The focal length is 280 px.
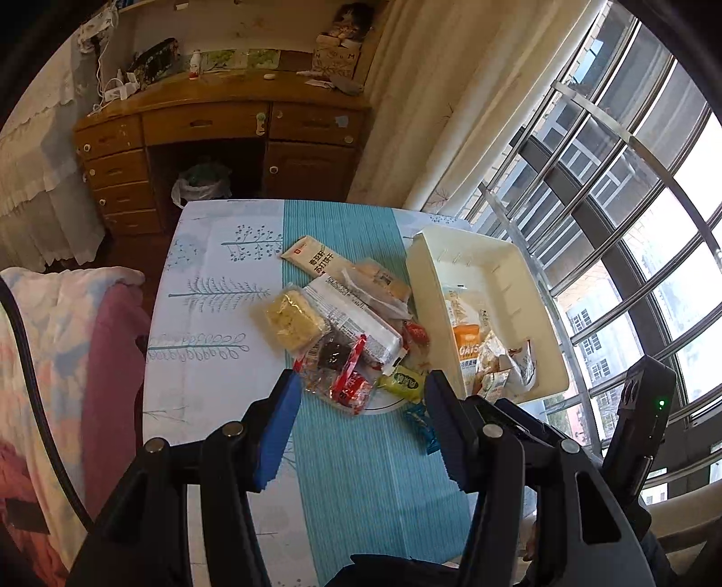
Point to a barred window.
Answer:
(632, 203)

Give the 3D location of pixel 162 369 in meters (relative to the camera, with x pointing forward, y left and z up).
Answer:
(0.300, 0.266, -0.085)

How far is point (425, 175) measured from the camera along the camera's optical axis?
53.6cm

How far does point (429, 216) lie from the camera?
61.4 centimetres

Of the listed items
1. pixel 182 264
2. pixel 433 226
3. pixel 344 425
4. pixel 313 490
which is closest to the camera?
pixel 313 490

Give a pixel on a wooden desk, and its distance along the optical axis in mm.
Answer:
(217,122), 709 mm

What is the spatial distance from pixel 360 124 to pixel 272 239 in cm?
67.9

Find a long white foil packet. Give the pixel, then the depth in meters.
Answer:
(357,321), 0.373 meters

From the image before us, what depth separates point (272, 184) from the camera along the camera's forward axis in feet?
3.286

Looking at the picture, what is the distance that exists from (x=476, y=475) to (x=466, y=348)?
311 millimetres

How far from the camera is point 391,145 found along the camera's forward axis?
63.8cm

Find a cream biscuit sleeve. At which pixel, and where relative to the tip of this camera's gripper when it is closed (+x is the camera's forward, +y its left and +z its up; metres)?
(309, 262), offset (0.305, 0.079, 0.104)

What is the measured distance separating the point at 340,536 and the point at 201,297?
382mm

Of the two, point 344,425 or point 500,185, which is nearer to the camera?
point 344,425

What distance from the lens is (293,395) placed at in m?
0.112

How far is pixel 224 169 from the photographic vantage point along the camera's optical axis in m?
1.148

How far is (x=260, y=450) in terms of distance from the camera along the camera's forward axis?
0.241 feet

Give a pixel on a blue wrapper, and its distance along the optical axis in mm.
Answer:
[422, 427], 342 mm

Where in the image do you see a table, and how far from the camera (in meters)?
[217,407], 0.302 meters

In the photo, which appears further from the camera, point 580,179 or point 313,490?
point 580,179

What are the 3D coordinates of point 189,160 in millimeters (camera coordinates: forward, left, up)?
(1079, 867, 743)

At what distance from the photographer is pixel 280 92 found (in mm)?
720

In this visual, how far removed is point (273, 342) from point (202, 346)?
0.334 ft
